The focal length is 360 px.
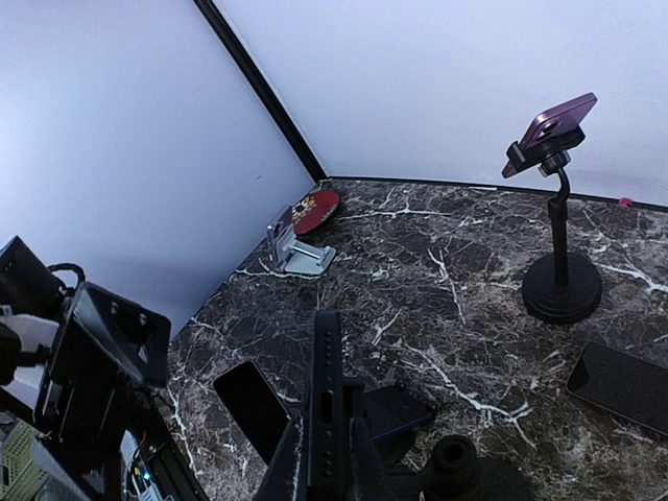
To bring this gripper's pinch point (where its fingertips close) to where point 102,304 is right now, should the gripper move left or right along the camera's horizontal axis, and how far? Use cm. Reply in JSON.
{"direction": "left", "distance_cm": 13.0}

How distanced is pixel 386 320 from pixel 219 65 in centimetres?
73.1

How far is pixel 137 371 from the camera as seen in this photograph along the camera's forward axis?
152 mm

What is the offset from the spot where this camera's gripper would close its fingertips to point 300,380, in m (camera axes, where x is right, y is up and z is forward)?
(-0.037, -0.145, 0.430)

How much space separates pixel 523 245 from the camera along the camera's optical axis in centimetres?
48.4

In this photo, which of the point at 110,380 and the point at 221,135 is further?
the point at 221,135

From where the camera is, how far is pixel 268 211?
0.97m

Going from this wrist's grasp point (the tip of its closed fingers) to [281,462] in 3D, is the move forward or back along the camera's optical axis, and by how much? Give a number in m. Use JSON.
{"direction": "back", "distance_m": 0.025}

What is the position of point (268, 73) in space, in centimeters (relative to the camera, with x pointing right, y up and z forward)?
(-14.0, 45.1, 82.4)

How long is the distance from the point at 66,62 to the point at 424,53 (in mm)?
733

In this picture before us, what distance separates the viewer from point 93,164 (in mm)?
655

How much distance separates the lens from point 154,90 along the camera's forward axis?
71.0 cm

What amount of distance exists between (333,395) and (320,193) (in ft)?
2.73

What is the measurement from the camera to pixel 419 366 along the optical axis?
441 mm

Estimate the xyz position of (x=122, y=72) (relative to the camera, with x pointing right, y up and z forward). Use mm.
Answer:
(-455, 404, 651)

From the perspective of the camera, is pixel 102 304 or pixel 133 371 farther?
pixel 102 304

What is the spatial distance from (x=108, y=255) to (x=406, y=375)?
2.201 ft

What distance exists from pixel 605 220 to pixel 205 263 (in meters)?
0.85

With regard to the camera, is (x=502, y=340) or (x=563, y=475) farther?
(x=502, y=340)

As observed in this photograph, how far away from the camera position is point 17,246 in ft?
0.69

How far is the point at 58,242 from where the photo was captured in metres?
0.63

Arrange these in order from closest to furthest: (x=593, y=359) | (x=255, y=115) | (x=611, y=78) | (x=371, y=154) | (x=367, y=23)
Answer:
(x=593, y=359)
(x=611, y=78)
(x=367, y=23)
(x=371, y=154)
(x=255, y=115)

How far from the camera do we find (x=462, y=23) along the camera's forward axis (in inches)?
17.10

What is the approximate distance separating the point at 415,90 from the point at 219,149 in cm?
49.8

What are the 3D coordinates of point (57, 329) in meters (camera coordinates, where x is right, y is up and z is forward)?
(-0.177, -0.052, 0.189)

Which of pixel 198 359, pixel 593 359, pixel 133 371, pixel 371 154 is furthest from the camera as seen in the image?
pixel 371 154

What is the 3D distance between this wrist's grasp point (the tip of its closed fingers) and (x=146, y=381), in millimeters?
104
